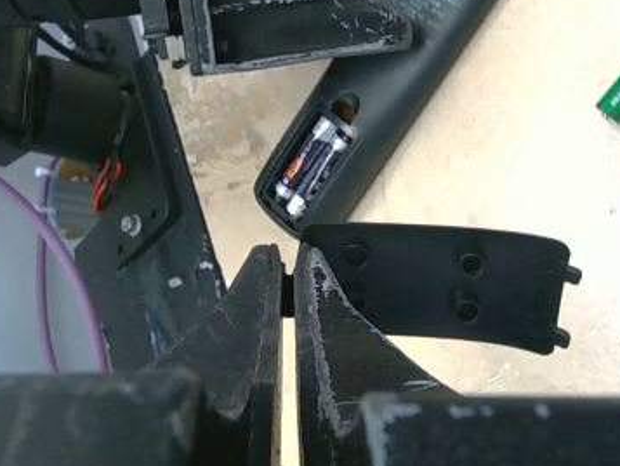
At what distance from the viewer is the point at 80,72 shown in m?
0.421

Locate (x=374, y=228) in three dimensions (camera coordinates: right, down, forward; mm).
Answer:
(13, -1, 144)

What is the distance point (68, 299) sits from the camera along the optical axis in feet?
1.585

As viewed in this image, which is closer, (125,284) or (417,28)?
(417,28)

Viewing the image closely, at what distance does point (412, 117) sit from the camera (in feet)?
0.960

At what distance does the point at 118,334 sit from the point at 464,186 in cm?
24.8

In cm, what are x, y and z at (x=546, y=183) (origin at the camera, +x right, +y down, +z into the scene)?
(8.7, -1.8, 25.2)

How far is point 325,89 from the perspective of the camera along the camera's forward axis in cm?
30.7

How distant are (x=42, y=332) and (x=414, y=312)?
419 millimetres

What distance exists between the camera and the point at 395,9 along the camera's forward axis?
0.844 ft

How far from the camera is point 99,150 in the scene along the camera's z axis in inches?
17.22

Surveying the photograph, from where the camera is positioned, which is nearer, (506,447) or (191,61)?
(506,447)

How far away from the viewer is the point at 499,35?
0.272 m

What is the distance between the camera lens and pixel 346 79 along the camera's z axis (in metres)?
0.301

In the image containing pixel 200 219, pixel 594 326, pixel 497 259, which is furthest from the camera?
pixel 200 219

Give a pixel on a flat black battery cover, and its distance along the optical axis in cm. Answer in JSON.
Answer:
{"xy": [440, 282], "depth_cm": 14.5}

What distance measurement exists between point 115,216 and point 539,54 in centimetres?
28.8

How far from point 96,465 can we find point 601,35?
0.253 metres
